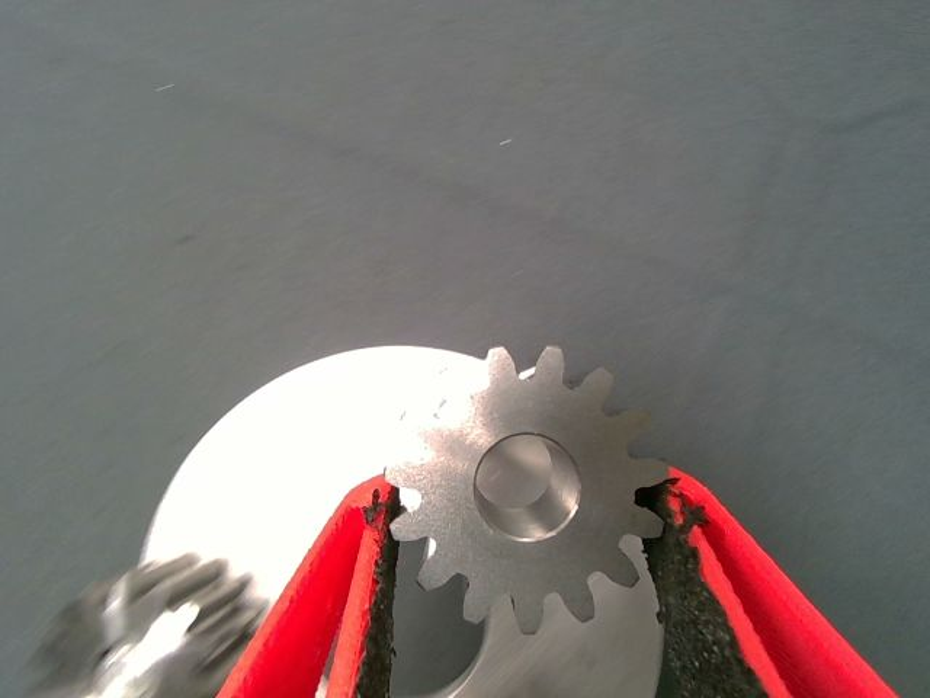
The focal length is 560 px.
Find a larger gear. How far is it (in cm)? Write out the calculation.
Location: (528, 522)
Edges: (450, 423), (634, 582)
Size in the image = √((634 − 450)² + (582 − 423)²) = 243 px
Actual size ≈ 3.4 cm
Depth = focal length × actual size ÷ size in the image = 560 × 3.4 ÷ 243 = 7.8 cm
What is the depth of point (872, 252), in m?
0.15
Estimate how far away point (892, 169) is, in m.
0.15
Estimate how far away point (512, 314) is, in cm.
16.1
